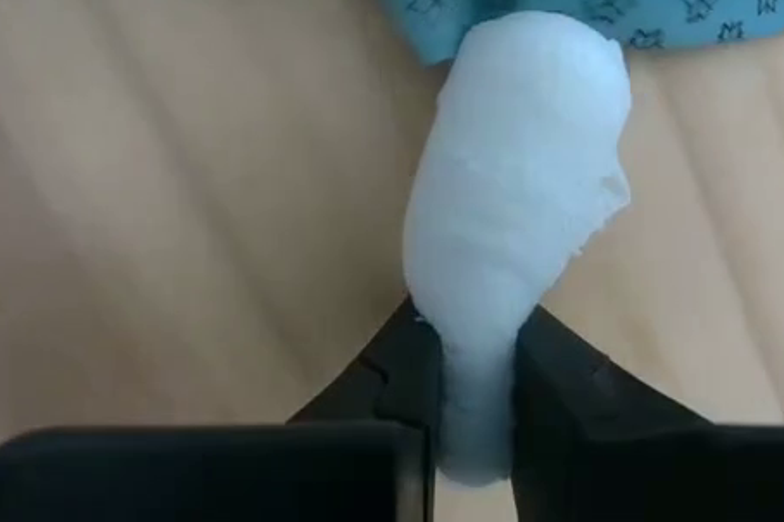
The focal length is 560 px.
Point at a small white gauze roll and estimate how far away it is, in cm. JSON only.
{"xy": [520, 187], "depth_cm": 8.2}
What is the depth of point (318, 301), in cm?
9.6
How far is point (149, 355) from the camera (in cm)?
9.0
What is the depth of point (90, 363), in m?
0.088
